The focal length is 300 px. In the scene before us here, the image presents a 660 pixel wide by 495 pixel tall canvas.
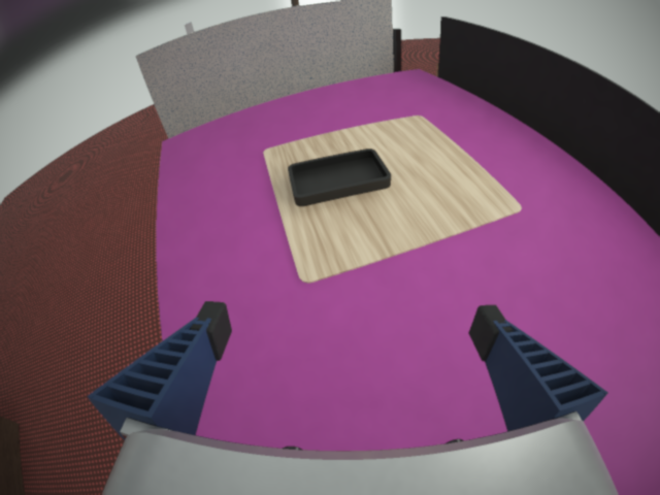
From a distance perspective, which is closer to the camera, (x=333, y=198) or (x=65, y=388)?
(x=333, y=198)

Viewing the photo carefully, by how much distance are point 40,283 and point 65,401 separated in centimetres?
115.6

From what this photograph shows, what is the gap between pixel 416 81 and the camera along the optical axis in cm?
63.0

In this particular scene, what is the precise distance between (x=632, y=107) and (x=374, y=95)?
0.54 m

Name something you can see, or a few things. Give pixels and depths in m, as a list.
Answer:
- tray (337, 175): 0.395 m

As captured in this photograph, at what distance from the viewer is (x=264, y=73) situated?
2.264ft

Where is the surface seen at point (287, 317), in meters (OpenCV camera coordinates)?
(-0.040, 0.066, 0.274)

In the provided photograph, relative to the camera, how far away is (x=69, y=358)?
1142 millimetres

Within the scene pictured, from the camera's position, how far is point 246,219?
1.201ft

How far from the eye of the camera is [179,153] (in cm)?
51.3

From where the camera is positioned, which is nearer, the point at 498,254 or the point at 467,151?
the point at 498,254

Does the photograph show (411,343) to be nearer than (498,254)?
Yes

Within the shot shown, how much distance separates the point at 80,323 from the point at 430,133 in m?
1.95

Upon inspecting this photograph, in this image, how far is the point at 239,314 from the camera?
0.28 m

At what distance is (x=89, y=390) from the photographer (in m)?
1.03

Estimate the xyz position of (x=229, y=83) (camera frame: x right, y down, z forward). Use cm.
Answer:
(-26.4, -43.2, 66.8)

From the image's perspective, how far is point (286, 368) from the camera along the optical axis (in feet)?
0.79

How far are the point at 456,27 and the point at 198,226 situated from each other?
2.555 ft
